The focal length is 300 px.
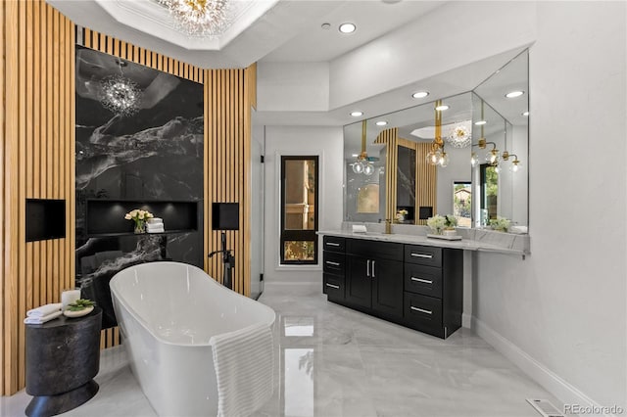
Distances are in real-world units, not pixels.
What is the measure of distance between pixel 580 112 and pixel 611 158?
1.28 ft

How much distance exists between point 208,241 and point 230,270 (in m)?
0.62

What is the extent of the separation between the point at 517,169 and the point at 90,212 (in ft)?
12.9

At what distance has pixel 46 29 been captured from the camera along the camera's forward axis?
246cm

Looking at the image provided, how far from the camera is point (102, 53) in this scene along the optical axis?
284 centimetres

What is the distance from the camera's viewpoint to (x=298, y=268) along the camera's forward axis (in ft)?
15.6

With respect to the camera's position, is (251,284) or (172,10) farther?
(251,284)

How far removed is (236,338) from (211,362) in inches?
9.7

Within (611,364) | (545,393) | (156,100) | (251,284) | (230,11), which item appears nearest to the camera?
(611,364)

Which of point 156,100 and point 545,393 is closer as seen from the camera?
point 545,393

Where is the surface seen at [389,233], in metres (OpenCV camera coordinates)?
(1.03, 0.34, 4.13)

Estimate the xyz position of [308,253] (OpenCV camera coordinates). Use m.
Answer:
(-0.09, 0.71, 4.82)

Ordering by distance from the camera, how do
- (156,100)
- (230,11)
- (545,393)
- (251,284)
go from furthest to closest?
(251,284) > (156,100) > (230,11) > (545,393)

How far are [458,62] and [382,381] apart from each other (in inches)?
110

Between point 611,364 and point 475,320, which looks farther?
point 475,320

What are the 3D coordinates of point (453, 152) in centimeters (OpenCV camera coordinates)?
(162, -65, 353)

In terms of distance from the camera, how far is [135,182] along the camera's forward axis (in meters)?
3.10

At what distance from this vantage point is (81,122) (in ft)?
8.96

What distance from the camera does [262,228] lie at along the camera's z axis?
473cm

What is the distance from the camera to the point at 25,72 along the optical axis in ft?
7.62

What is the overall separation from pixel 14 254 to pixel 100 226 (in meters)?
0.80

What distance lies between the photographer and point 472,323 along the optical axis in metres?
3.31

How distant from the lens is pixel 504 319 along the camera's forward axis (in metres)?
2.81
